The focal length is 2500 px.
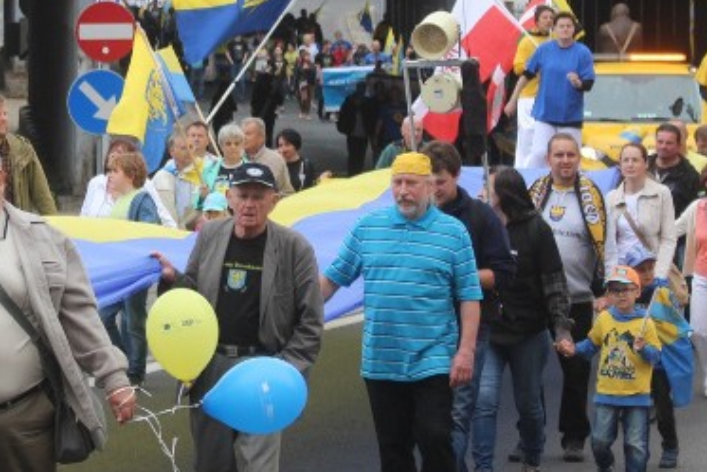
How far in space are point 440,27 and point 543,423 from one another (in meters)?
10.6

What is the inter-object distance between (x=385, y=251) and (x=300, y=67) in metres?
39.1

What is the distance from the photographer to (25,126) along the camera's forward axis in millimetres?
40607

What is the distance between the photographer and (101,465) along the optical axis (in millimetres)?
12820

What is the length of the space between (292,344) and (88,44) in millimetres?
15984

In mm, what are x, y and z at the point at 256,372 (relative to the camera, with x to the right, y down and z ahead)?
(-375, 529, 9728)

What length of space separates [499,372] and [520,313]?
11.8 inches

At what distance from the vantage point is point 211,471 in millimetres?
10037

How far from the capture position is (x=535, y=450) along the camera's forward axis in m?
12.4

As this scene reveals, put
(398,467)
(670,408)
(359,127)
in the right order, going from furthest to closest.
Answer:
(359,127) → (670,408) → (398,467)

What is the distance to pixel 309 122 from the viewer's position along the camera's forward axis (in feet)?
159

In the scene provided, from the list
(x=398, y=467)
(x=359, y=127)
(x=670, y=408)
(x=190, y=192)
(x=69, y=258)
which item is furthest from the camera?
(x=359, y=127)

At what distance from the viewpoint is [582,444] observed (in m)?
13.6

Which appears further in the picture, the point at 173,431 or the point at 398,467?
the point at 173,431

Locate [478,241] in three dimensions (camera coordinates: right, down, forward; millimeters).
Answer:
(586, 26, 11846)

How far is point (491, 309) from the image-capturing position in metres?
12.1

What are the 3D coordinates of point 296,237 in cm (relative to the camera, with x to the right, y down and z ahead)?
(-23, 1, 1032)

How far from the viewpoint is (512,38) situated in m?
23.8

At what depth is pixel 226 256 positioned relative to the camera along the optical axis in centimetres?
1027

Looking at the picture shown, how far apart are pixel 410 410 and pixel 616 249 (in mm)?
3466

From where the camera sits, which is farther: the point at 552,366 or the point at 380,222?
the point at 552,366

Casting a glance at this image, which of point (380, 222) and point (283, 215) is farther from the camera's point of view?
point (283, 215)

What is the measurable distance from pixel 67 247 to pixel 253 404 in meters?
1.36
